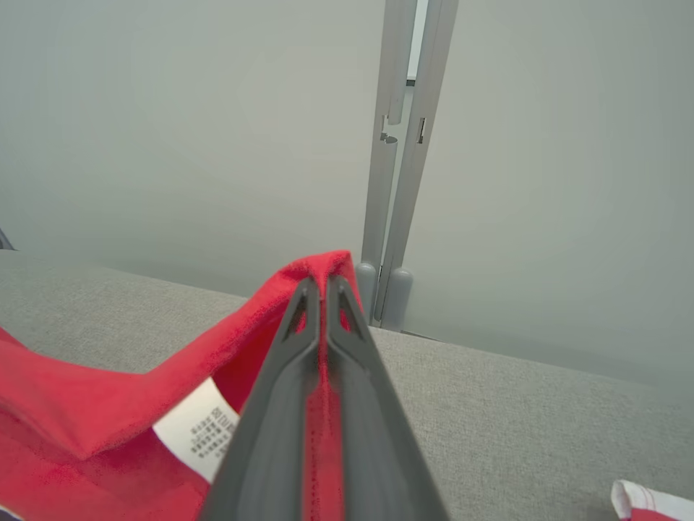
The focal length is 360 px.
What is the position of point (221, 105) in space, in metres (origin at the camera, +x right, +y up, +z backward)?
(-0.194, 0.241, -0.536)

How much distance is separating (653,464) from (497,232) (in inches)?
14.18

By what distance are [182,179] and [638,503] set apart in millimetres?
700

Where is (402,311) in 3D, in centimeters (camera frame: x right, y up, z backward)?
(10.9, -10.2, -72.6)

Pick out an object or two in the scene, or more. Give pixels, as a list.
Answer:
- white care label (202, 428)

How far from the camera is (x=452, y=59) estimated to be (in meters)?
0.451

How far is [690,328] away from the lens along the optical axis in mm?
625

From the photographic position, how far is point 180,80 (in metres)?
0.522

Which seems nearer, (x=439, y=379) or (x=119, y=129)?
(x=439, y=379)

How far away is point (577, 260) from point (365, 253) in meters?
0.335

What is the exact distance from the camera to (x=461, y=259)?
63.4cm

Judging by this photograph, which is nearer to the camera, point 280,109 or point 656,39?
point 656,39

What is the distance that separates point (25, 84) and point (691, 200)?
1.057m

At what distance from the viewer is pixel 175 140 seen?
58.8cm

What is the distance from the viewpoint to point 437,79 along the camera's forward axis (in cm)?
46.8

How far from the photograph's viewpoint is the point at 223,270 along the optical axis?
75.9 cm

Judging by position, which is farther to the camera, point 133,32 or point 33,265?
point 133,32

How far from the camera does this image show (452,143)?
0.513 m
